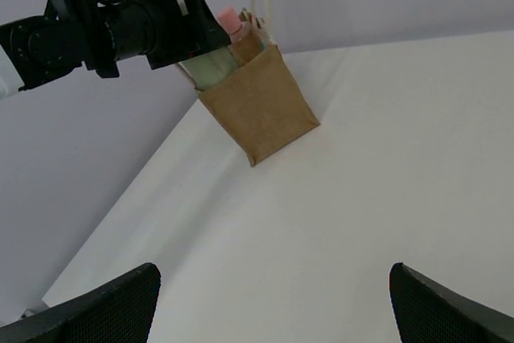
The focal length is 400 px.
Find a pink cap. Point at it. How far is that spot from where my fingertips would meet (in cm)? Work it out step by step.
Where the fingertips would meet: pixel (275, 268), depth ≈ 14.9 cm
Pink cap: pixel (225, 16), depth ≈ 61.2 cm
Ahead = object depth - fingertip depth = 61.2 - 14.9 = 46.3 cm
Right of the fingertips ≈ -8.1 cm
Down from the fingertips ≈ -33.8 cm
Total distance = √(ahead² + right² + down²) = √(46.3² + (-8.1)² + (-33.8)²) = 57.9 cm
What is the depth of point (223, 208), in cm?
66.5
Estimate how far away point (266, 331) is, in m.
0.487
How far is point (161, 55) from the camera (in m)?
0.485
